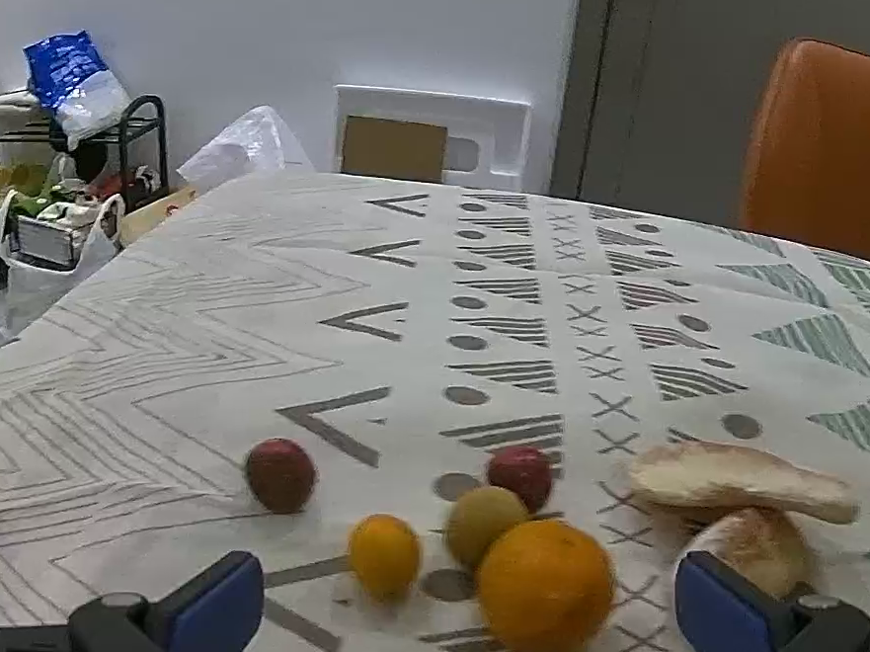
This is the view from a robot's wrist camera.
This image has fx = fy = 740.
Q: In physical terms, which is narrower: the small brownish fruit at 279,474 or the orange fruit at 542,581?
A: small brownish fruit
Q: Imagine someone sliding the small brownish fruit at 279,474 over to the orange fruit at 542,581. Right or left, in the image?
A: right
Q: Considering only the image's vertical axis, to reach the small brownish fruit at 279,474, which way does the orange fruit at 542,581 need to move?
A: up
